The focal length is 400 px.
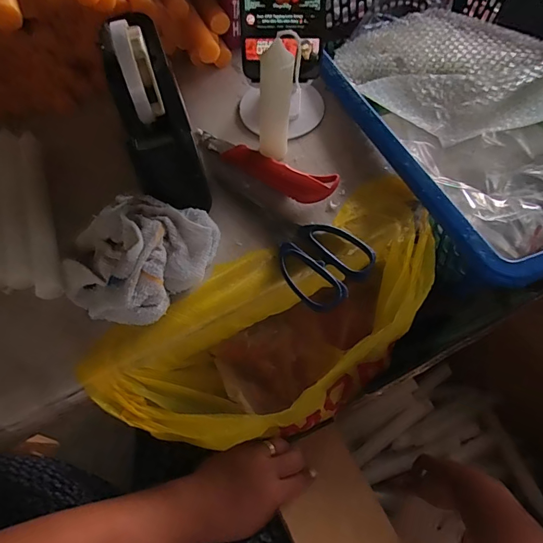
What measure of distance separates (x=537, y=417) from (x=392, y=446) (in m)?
0.283

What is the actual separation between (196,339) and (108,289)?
0.088 metres

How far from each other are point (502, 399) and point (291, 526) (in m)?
0.527

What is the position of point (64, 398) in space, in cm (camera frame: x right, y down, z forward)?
(-17.2, 10.5, 33.4)

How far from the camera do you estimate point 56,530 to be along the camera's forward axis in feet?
0.979

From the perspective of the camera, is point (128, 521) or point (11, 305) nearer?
point (128, 521)

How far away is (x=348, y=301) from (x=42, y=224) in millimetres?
331

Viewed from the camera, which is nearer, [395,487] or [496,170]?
[496,170]

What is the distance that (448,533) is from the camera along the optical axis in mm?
528

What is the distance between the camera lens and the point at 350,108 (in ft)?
1.461

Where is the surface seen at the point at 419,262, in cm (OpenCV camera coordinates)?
(15.5, -0.9, 42.3)

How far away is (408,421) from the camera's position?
2.178ft

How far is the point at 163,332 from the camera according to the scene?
13.72 inches

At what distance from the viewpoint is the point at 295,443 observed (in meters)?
0.455

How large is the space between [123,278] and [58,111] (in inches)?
9.74

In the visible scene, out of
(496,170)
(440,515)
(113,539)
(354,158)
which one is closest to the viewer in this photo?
(113,539)

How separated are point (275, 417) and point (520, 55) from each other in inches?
21.03

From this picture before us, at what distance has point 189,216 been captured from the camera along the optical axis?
1.176 feet

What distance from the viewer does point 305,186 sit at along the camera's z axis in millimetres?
396

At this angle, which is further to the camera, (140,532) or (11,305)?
(11,305)

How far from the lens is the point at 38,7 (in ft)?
1.305

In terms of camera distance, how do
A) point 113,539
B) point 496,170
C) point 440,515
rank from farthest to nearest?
1. point 440,515
2. point 496,170
3. point 113,539

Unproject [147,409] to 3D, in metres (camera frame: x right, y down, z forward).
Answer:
(-0.111, 0.124, 0.361)
